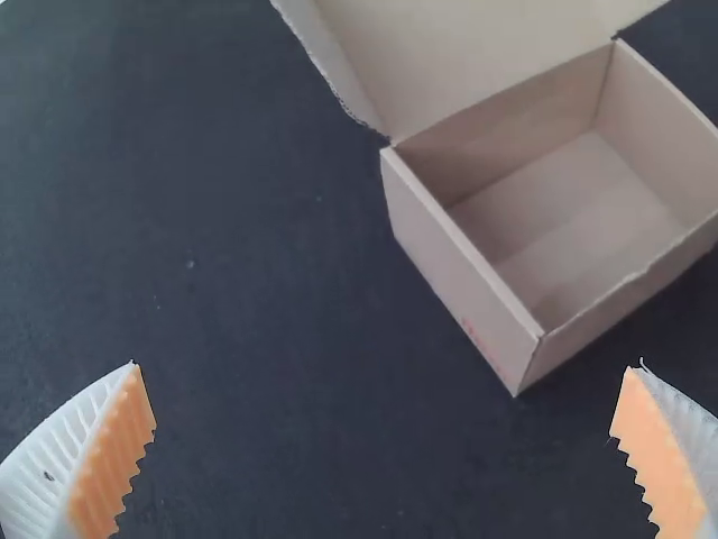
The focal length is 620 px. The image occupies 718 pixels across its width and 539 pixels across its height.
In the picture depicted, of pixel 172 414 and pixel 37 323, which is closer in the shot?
pixel 172 414

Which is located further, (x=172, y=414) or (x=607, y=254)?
(x=607, y=254)

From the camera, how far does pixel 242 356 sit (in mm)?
357

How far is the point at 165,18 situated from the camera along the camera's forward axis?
524 mm

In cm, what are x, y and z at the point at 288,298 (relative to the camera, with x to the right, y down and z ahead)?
(-5.9, 1.1, 37.2)

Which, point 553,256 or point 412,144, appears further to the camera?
point 553,256

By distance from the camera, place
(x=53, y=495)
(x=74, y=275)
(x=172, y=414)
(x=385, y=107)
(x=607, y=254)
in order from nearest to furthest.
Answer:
(x=53, y=495)
(x=385, y=107)
(x=172, y=414)
(x=607, y=254)
(x=74, y=275)

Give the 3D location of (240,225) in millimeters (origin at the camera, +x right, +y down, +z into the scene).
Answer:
(-97, -37, 400)

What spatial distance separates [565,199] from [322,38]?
209mm

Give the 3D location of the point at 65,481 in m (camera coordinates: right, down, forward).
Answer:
(-0.055, 0.034, 0.087)

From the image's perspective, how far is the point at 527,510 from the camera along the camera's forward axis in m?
0.304

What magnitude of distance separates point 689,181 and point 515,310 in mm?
177

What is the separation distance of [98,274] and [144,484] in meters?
0.154

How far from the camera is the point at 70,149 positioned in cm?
45.2

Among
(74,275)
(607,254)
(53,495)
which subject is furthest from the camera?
(74,275)

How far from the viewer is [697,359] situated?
0.333 m

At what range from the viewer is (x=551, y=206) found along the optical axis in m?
0.388

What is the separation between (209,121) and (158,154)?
4.7cm

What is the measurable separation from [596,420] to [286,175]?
10.09 inches

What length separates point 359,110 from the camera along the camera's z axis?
0.245 meters

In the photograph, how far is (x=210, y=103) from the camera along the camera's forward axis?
456mm

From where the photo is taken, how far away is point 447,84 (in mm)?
313

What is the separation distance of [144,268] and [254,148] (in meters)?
0.117
